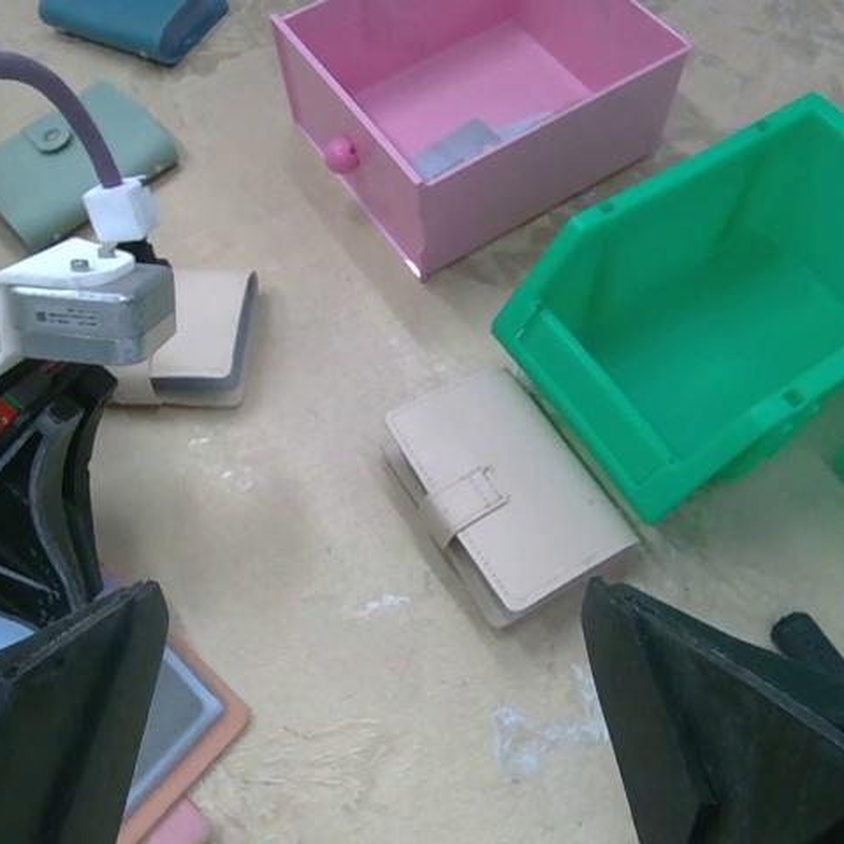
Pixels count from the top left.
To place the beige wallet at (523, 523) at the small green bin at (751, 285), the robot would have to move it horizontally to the right in the image.
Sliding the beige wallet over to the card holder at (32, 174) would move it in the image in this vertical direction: up.
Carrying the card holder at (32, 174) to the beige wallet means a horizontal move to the right in the frame.
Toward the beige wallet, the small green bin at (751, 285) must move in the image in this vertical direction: down.
